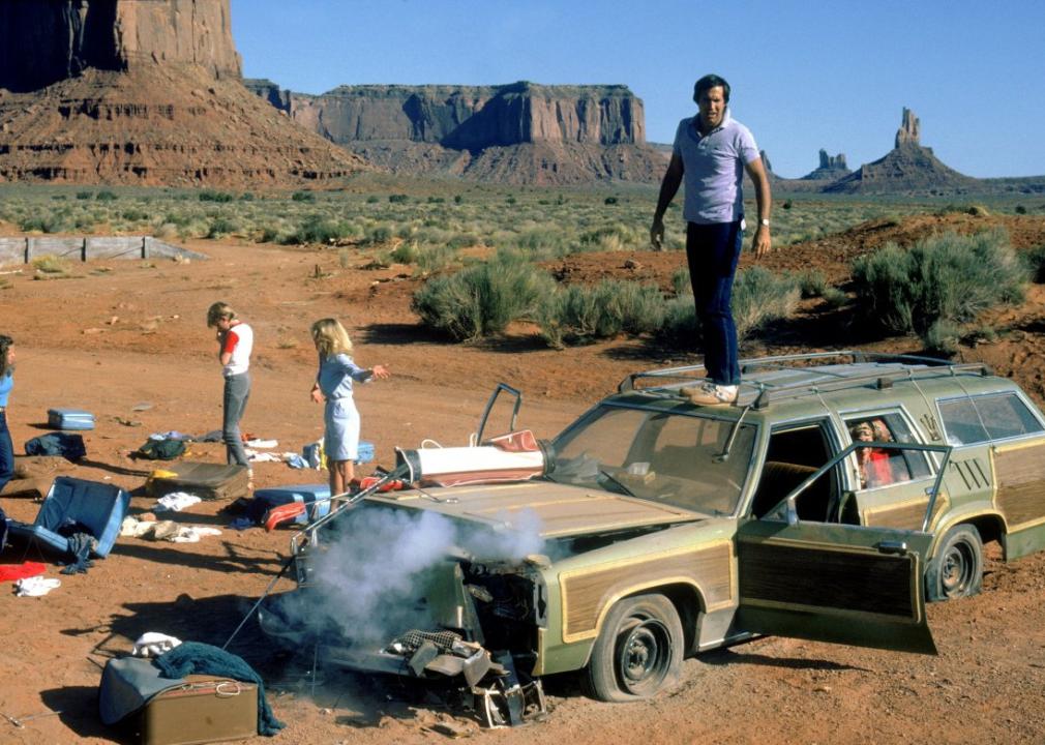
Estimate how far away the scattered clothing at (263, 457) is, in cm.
1258.6
